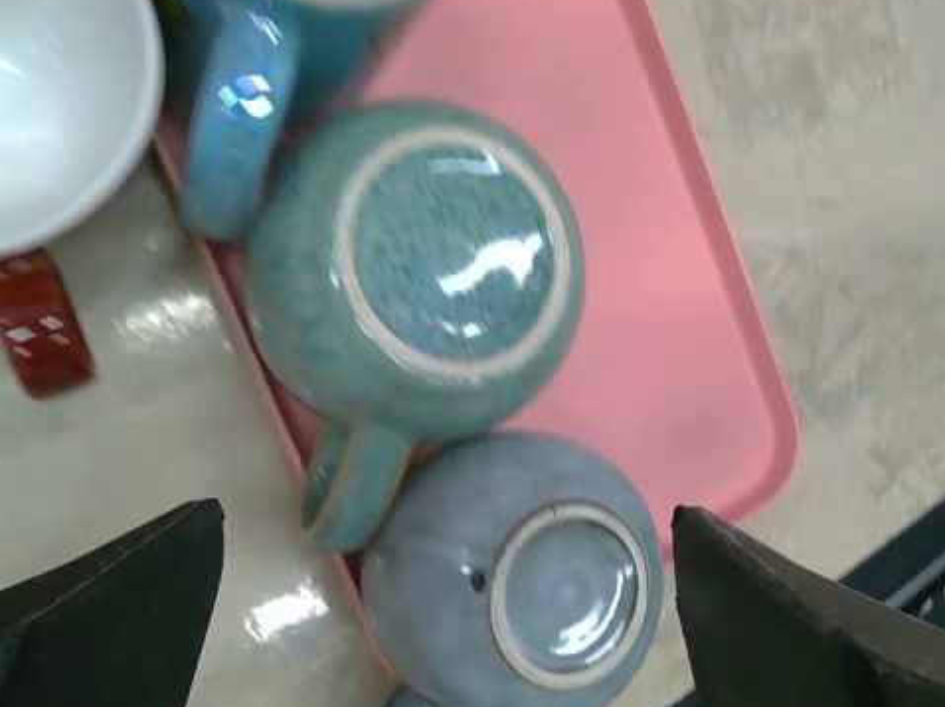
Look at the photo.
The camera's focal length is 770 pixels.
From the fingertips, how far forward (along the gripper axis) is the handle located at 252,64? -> 10.1cm
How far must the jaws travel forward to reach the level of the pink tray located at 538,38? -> 25.0cm
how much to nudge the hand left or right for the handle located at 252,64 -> left: 4.8cm
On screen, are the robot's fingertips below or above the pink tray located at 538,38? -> below
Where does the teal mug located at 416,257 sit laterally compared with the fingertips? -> left: 1.1cm
